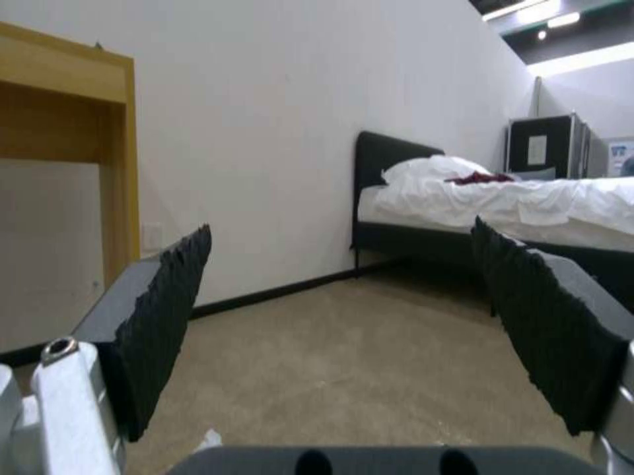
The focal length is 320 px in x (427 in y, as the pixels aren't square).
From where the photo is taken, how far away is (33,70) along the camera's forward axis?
84.2 centimetres

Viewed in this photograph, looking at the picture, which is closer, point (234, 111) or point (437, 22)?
point (234, 111)

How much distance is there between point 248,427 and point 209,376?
0.999ft

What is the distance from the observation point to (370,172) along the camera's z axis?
96.50 inches

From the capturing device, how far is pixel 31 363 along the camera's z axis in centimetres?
115.8

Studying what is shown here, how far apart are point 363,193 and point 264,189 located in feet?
2.751

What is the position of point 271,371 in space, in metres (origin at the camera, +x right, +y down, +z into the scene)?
(-0.173, 0.373, 1.182)

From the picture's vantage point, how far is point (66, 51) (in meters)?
0.886

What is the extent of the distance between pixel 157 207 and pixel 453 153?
3095 millimetres

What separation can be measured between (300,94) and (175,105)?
787 millimetres

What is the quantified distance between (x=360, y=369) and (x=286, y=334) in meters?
0.405

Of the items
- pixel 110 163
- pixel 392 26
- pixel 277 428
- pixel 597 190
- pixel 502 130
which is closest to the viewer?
pixel 277 428

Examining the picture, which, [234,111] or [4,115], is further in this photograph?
[234,111]

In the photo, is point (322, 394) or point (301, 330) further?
point (301, 330)

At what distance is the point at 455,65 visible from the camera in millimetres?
3449

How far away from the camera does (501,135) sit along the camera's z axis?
458.3cm

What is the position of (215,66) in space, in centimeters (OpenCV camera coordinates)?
(-51.9, -64.3, 162.2)

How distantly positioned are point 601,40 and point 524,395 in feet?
23.336

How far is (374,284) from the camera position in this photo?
7.391 ft

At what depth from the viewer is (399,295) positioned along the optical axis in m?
2.043

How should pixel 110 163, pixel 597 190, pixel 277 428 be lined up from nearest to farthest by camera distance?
pixel 277 428, pixel 110 163, pixel 597 190

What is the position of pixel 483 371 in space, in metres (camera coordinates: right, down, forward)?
(0.622, 0.381, 1.201)

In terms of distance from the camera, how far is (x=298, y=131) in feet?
6.609
